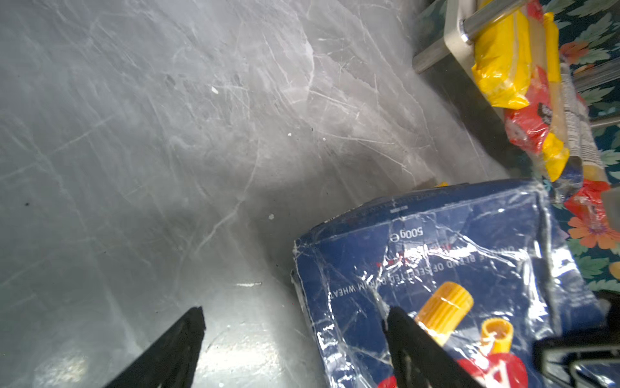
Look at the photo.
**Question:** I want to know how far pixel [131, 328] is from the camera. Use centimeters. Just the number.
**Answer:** 12.8

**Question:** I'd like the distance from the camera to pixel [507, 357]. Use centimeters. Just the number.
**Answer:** 12.1

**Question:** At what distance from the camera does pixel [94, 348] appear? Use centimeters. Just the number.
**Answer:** 11.9

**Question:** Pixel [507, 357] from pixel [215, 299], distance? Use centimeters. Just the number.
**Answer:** 17.9

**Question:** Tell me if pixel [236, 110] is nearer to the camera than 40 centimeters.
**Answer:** yes

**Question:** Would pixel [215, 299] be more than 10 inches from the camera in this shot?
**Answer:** no

